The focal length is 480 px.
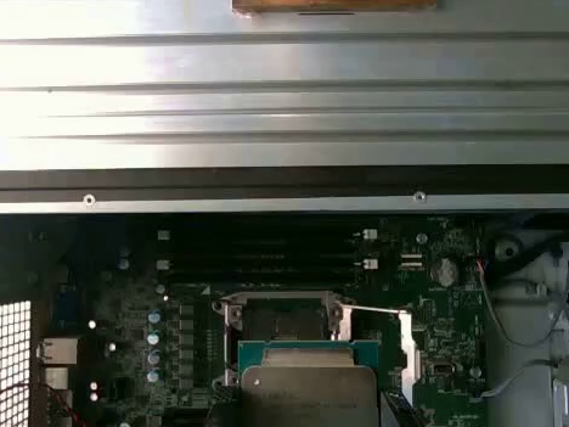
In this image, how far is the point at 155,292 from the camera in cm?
34.5

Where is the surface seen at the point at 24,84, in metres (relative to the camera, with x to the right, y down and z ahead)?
(-0.208, -0.103, 0.382)

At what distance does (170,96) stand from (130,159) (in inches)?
2.32

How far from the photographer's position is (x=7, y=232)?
23.3cm

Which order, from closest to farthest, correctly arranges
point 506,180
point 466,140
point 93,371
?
point 506,180 → point 93,371 → point 466,140

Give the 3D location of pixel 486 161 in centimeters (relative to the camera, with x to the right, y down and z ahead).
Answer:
(15.6, -4.0, 37.0)

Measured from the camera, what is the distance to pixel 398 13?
1.248 feet

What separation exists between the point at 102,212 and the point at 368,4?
0.27 meters

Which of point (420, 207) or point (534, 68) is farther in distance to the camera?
point (534, 68)

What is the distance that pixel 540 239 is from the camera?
1.189 feet

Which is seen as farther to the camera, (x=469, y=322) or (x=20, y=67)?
(x=20, y=67)

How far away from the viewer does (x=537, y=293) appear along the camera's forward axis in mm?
356

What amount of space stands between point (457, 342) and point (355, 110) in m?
0.19

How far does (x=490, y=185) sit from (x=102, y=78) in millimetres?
309

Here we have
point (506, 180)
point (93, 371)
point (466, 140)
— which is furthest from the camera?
point (466, 140)

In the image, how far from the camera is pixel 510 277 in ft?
1.18

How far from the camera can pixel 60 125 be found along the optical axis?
0.38 m

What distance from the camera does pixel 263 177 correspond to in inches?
7.83

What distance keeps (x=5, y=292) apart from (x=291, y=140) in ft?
0.72

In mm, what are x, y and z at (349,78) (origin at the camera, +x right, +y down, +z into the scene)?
(51, -105, 377)

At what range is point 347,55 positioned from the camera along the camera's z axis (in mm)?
379

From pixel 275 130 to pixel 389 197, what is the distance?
192mm
